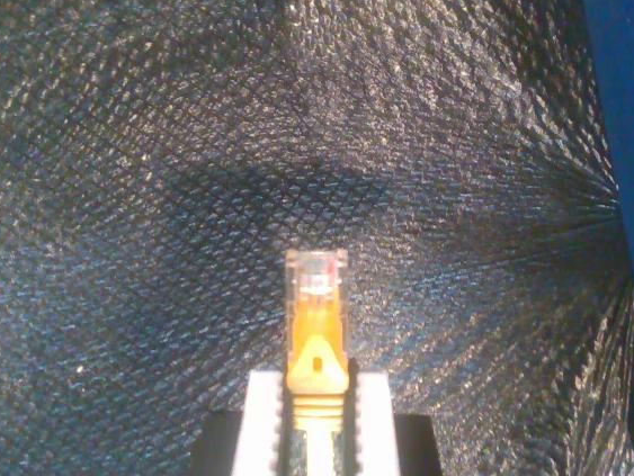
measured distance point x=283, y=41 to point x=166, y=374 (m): 0.232
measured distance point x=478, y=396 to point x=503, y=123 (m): 0.184
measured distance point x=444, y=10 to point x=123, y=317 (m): 0.295
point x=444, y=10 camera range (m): 0.467
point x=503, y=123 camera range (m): 0.467
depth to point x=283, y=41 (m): 0.461
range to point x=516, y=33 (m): 0.470
